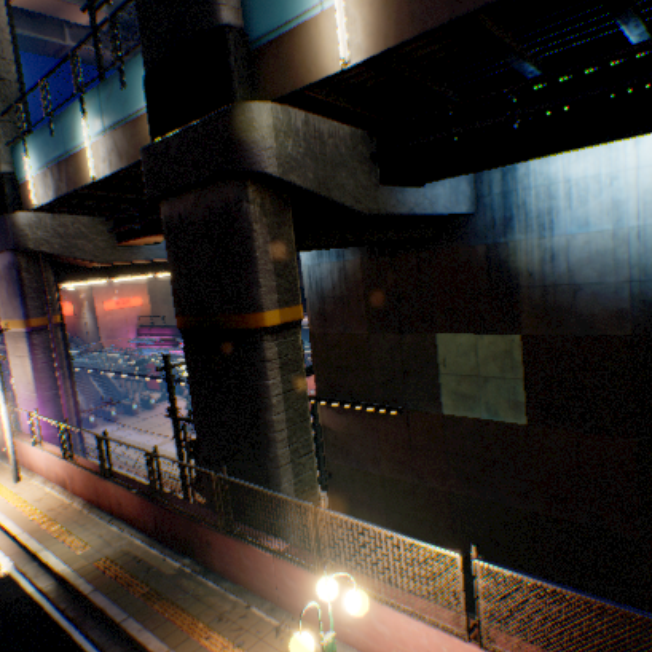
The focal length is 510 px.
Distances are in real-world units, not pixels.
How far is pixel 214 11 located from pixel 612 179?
36.9 ft

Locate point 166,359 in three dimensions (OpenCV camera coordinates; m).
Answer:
(-4.53, 0.94, 14.11)

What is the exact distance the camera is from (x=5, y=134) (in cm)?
1923

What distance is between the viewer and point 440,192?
15.4 metres

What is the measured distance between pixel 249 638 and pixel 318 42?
10470 millimetres

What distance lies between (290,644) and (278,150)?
851 centimetres

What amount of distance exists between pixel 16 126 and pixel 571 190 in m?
20.3

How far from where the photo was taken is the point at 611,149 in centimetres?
1449

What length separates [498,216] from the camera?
16.7 metres

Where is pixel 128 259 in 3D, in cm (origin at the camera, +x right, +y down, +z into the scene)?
(-895, -303, 2240)

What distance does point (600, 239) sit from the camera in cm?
1502

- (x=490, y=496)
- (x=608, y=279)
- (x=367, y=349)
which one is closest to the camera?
(x=608, y=279)

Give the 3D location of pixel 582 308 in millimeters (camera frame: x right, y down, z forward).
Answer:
(7501, -525, 15604)

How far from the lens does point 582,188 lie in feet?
49.5

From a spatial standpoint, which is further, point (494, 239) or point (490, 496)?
point (490, 496)

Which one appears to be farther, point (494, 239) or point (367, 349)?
point (367, 349)

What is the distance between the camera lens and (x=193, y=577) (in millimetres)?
10135

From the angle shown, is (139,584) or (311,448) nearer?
(139,584)

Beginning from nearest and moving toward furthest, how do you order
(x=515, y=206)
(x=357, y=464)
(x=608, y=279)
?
(x=608, y=279) → (x=515, y=206) → (x=357, y=464)

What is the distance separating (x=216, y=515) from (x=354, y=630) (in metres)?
3.89

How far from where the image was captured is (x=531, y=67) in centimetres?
979

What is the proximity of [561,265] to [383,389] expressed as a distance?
26.7ft

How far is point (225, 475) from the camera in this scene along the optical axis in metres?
9.40
